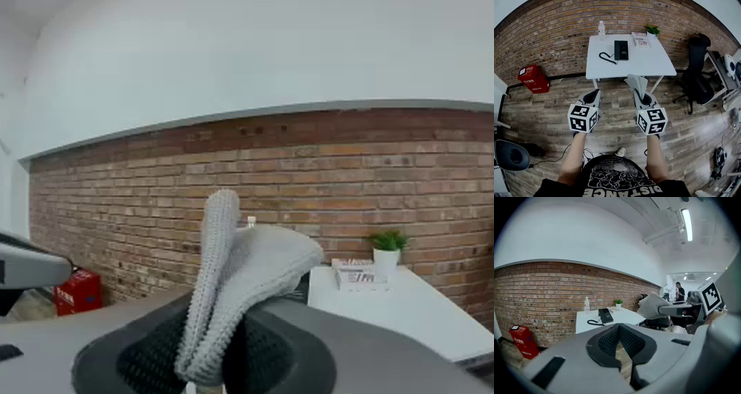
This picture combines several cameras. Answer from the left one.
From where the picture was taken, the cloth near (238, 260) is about ten centimetres away.
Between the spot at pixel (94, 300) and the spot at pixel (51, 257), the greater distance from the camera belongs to the spot at pixel (94, 300).
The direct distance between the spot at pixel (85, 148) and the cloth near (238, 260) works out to one hundred seventy-four centimetres.
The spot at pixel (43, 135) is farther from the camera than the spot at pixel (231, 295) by one hundred sixteen centimetres.
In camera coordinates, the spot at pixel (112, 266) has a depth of one hundred twenty-one centimetres.
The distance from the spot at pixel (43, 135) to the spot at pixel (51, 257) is one hundred ninety-eight centimetres.
